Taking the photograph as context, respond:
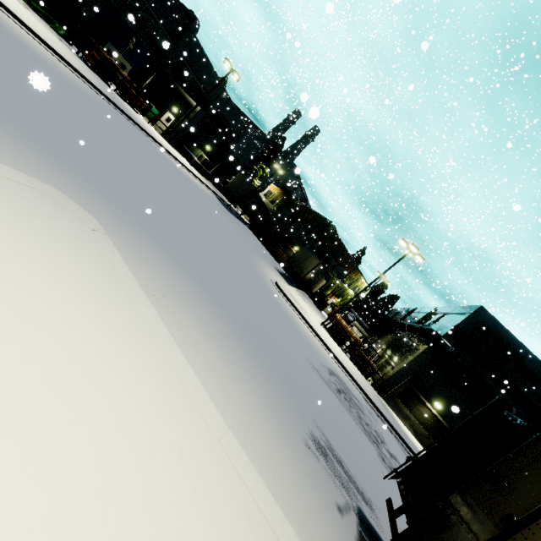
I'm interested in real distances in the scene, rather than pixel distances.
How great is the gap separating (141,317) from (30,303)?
157 centimetres

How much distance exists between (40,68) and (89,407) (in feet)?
49.0

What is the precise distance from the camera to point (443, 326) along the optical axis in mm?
24938

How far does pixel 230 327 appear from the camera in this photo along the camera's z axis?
7.87 metres

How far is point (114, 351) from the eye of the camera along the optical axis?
3.49 metres

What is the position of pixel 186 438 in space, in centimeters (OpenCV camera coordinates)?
(-107, 213, 343)

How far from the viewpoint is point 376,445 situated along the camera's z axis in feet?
38.3

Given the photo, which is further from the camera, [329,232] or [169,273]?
[329,232]

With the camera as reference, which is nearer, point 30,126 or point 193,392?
point 193,392

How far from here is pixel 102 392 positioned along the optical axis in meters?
2.96

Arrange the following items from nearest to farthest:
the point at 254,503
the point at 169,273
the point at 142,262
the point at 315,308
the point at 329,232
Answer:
the point at 254,503 → the point at 142,262 → the point at 169,273 → the point at 315,308 → the point at 329,232

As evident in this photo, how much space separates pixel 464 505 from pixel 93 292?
22.4ft

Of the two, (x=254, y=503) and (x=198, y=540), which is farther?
(x=254, y=503)

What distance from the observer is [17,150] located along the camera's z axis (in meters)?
5.48

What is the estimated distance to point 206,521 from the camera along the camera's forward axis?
113 inches

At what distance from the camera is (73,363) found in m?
2.93

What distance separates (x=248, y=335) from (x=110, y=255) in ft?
16.2

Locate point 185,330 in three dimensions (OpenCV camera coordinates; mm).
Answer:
(-1817, 1275, 5785)

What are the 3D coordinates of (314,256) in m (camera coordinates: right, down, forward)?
(4.65, -1.46, 28.33)

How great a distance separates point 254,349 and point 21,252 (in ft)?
19.9

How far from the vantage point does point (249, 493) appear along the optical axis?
12.0ft

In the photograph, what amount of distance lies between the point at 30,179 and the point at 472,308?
28188 millimetres

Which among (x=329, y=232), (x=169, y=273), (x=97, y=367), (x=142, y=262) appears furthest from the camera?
(x=329, y=232)
